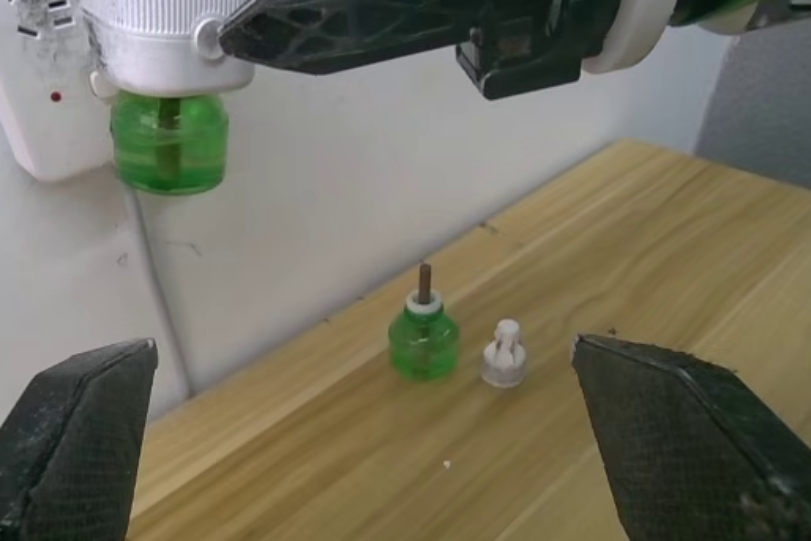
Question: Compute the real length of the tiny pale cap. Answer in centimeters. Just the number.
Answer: 4.1

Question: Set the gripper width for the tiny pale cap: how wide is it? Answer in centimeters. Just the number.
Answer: 2.6

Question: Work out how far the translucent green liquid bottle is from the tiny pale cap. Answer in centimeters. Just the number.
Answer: 24.0

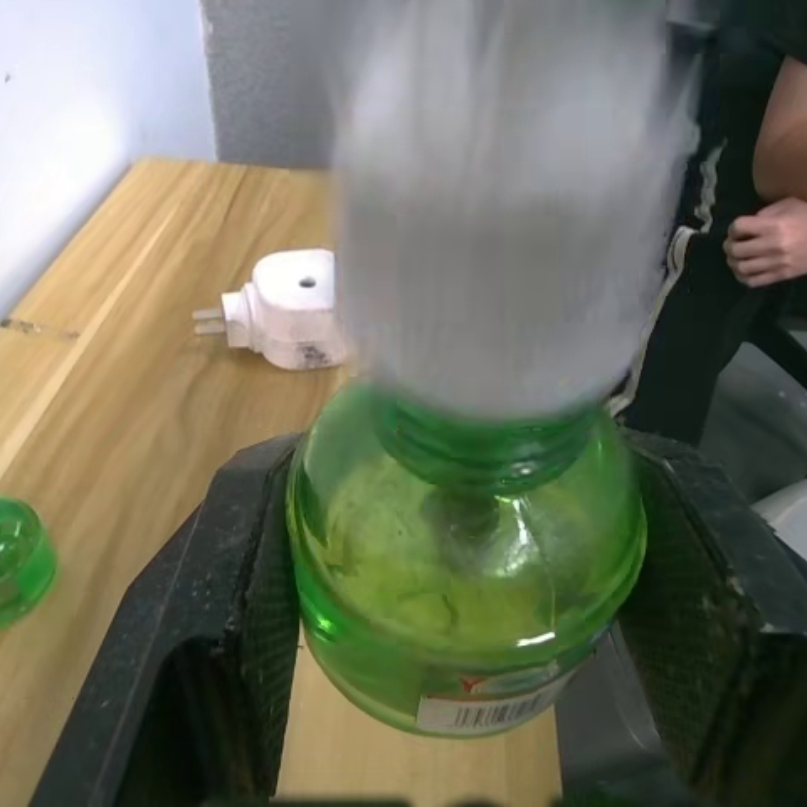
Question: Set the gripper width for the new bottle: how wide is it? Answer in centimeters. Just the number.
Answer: 3.9

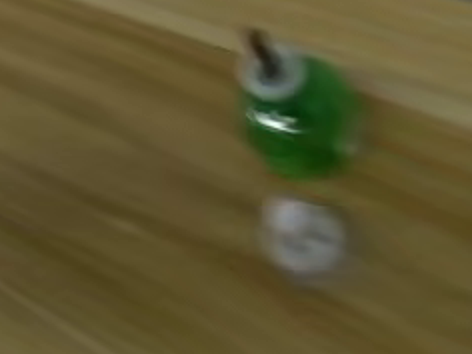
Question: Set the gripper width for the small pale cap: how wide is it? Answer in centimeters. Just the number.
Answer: 3.2

